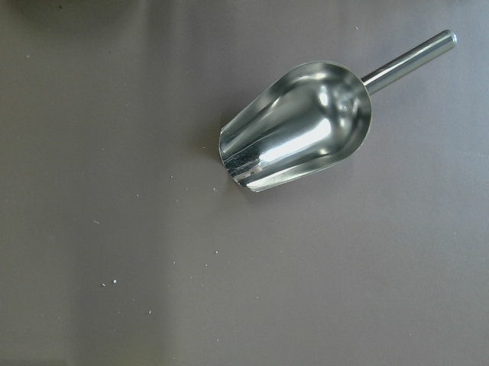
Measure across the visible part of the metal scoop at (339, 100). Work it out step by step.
True span ≈ 8.6 cm
Edges: (310, 62), (365, 135)
Span in the image = √((365 - 310)² + (135 - 62)²) = 91 px
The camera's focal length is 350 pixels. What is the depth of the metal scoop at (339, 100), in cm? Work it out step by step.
Distance = focal length · true span / span in the image = 350 · 8.6 / 91 = 33.1 cm
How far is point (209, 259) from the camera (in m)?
0.355
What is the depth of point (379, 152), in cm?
37.3
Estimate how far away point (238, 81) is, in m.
0.362
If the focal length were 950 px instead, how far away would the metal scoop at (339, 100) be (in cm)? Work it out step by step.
Distance = focal length · true span / span in the image = 950 · 8.6 / 91 = 89.8 cm
